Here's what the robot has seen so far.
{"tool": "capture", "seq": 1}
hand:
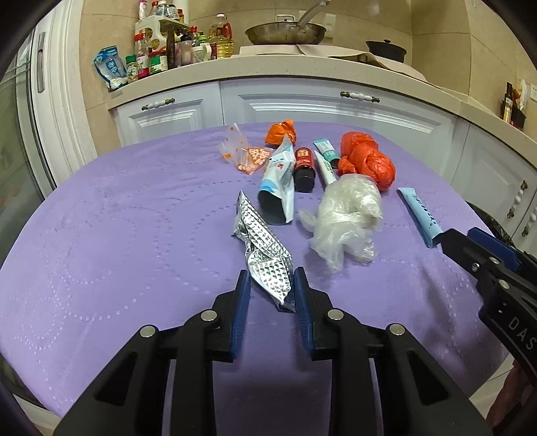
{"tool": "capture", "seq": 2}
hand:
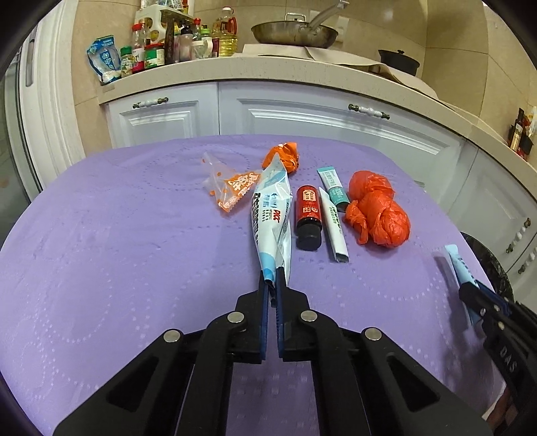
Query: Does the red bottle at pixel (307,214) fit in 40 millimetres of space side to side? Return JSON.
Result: {"estimate": true}
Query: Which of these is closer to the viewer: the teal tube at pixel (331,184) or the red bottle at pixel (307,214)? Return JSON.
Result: {"estimate": "red bottle"}
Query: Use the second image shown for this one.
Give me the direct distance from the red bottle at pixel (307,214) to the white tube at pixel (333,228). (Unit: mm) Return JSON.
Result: {"estimate_mm": 27}
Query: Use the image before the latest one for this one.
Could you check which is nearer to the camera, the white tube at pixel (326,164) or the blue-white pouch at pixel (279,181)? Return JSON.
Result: {"estimate": "blue-white pouch"}
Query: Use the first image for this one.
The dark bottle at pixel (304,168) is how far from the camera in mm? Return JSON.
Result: {"estimate_mm": 205}
